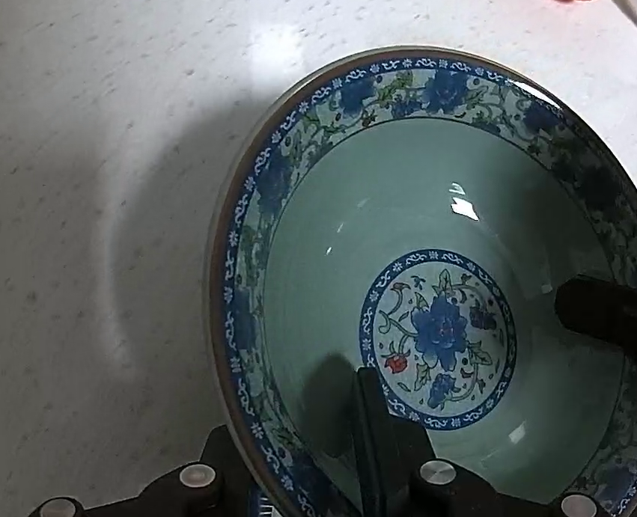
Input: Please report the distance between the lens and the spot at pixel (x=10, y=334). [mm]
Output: Looks like 139 millimeters.
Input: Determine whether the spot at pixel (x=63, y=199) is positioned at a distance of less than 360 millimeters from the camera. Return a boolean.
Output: true
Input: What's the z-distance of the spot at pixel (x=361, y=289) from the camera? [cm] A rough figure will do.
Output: The depth is 15 centimeters.
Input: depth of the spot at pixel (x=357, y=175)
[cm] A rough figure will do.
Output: Somewhere near 14 centimeters.
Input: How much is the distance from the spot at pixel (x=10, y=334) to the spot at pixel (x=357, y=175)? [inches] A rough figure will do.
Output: Estimated: 5 inches.
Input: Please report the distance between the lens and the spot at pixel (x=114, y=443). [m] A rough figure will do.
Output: Maybe 0.14 meters.
